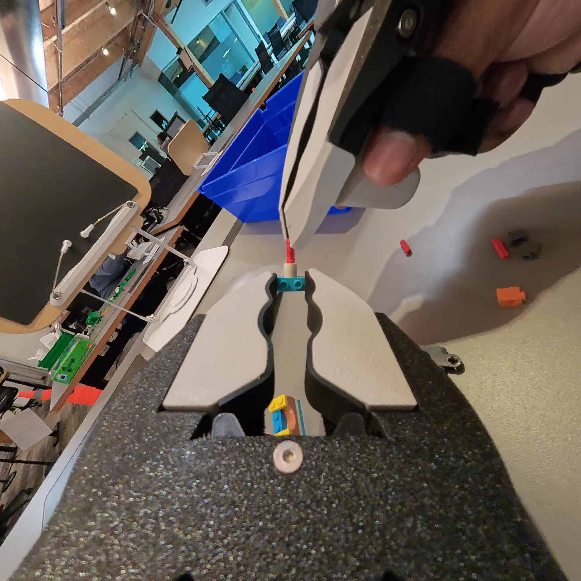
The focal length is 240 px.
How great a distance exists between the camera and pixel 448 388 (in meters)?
0.07

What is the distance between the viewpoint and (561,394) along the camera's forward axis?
111 millimetres

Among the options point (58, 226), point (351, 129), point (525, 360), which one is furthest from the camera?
point (58, 226)

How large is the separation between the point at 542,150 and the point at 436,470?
24.3 cm

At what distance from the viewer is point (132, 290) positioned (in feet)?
4.97

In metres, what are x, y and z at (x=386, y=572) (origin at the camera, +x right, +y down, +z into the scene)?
(0.015, 0.043, 0.037)

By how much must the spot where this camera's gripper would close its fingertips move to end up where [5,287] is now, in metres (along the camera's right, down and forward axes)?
(-0.423, 0.005, 0.219)

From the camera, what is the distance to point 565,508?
0.311ft

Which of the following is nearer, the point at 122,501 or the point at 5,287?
the point at 122,501

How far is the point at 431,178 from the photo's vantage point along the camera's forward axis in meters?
0.23

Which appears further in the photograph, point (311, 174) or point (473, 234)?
point (473, 234)

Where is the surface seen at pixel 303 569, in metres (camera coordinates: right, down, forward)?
(0.002, 0.042, 0.037)

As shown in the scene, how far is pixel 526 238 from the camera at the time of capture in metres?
0.15

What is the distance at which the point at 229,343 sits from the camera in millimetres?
82

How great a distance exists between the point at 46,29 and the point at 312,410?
6.49m

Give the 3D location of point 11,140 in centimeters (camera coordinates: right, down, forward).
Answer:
(-43.9, -23.5, 38.3)

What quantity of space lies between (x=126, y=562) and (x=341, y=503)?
1.39 inches

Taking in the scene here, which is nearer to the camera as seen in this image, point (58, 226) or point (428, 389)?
point (428, 389)

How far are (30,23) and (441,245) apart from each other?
15.616 ft

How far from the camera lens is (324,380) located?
0.227ft

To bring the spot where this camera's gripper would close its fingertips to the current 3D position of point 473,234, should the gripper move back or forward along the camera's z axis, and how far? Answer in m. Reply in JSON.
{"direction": "forward", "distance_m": 0.032}

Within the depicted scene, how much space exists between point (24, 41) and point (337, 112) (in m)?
4.91

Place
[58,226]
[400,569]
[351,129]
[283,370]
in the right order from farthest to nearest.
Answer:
1. [58,226]
2. [283,370]
3. [351,129]
4. [400,569]

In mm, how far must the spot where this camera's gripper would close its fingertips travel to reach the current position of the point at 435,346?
99

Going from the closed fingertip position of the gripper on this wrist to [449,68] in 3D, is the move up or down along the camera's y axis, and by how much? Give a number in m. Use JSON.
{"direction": "up", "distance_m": 0.067}

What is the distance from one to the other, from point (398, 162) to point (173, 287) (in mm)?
573

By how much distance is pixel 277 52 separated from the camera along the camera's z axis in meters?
4.80
